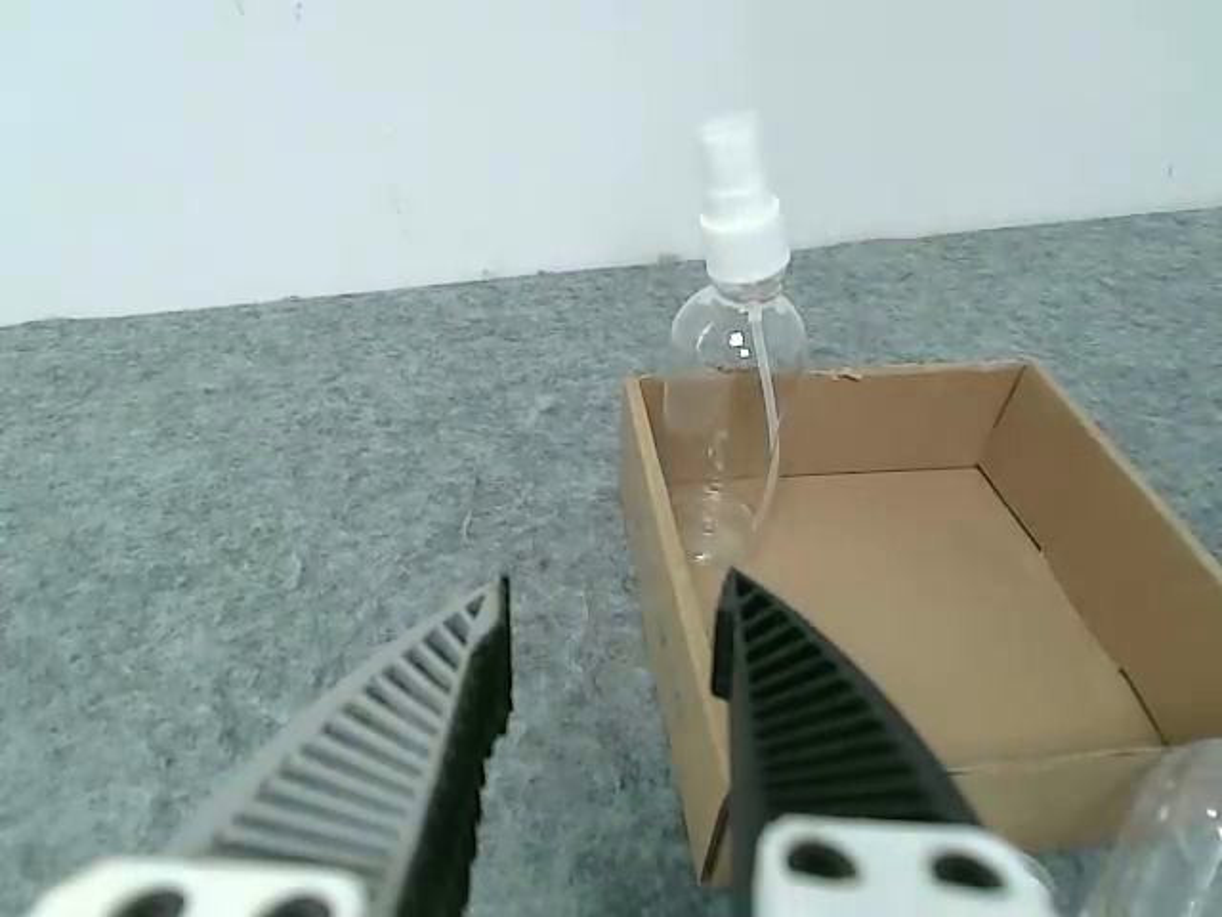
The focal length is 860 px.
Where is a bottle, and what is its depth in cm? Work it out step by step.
Location: (736, 354)
Edge pixels: (670, 330), (806, 351)
Span in pixels = sqrt((806 - 670)^2 + (351 - 330)^2) = 138 px
True span: about 4.9 cm
Distance = focal length * true span / span in pixels = 860 * 4.9 / 138 = 30.5 cm
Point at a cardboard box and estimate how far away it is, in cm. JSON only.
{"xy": [961, 530], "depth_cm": 36.2}
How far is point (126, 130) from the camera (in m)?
0.45
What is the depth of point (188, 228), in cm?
49.1
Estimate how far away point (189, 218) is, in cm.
48.7
